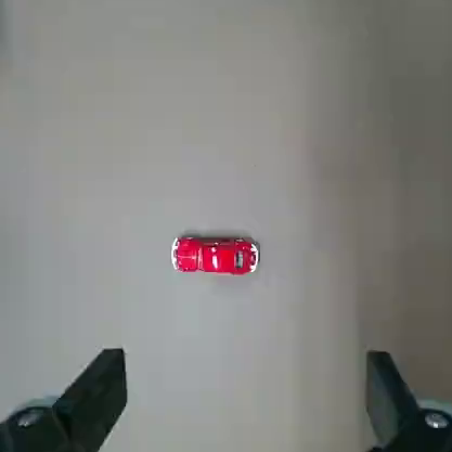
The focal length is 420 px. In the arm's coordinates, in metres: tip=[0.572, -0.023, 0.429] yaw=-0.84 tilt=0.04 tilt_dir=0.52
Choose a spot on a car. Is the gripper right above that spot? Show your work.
Car: pixel (215, 257)
Going straight down, the gripper lands at: (267, 230)
Offset right in the image ≈ -0.069 m
Offset up in the image ≈ -0.032 m
Image right, in the arm's axes = (cos(yaw), sin(yaw)) = (cos(-0.84), sin(-0.84)) = (0.667, -0.745)
Image up, in the arm's axes = (-sin(yaw), cos(yaw)) = (0.745, 0.667)
Move = offset right × image right + offset up × image up = -0.069 × (0.667, -0.745) + (-0.032) × (0.745, 0.667) = (-0.070, 0.030) m
Goal = tip + move = (0.572, -0.023) + (-0.070, 0.030) = (0.502, 0.007) m
Length of the move = √((-0.070)² + 0.030²) = 0.076 m
Lined up (within 0.02 m)? 0.076 ≥ 0.02, so no
